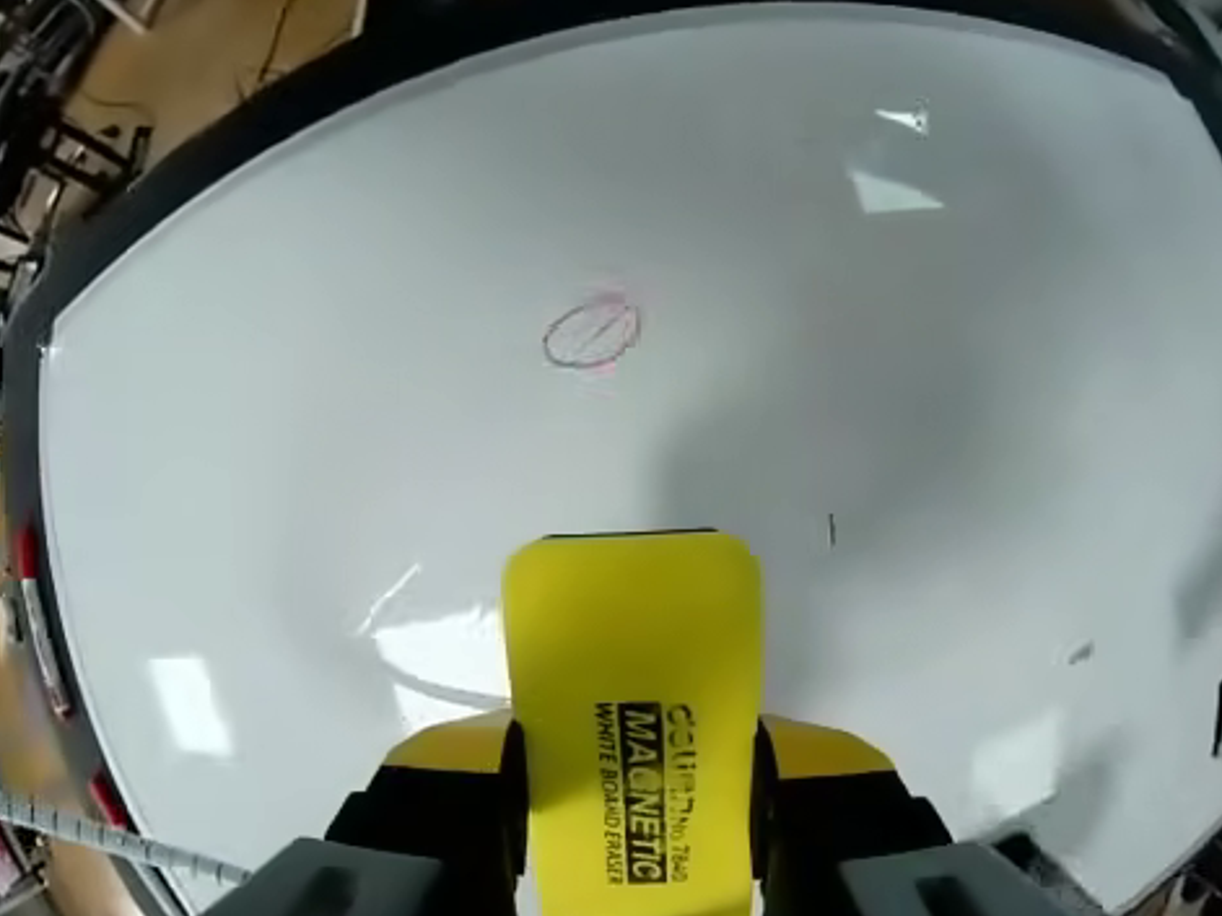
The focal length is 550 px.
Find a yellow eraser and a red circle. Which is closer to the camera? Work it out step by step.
Yellow eraser: at (631, 657), depth ~ 9.4 cm
Red circle: at (592, 333), depth ~ 18.5 cm
Compare the depths: 9.4 < 18.5
Closer to the camera: yellow eraser
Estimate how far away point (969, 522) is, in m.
0.18
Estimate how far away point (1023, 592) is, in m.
0.18
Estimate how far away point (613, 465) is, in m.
0.18
